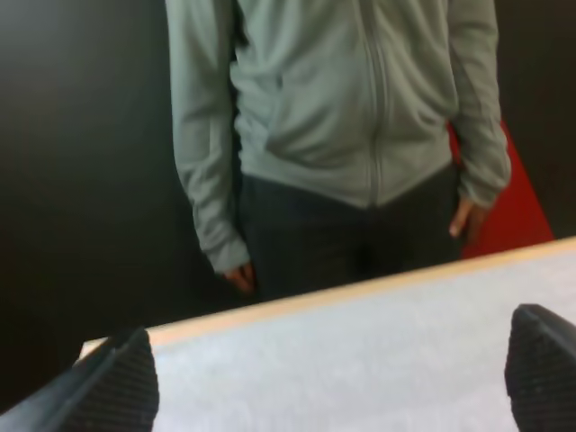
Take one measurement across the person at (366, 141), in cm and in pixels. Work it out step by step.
Physical size ≈ 55.0 cm
Edge pixels: (174, 152), (503, 134)
Size in pixels = sqrt((503 - 174)^2 + (152 - 134)^2) = 329 px
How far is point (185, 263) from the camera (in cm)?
114.7
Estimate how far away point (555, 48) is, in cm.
115.6
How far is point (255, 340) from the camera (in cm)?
68.8
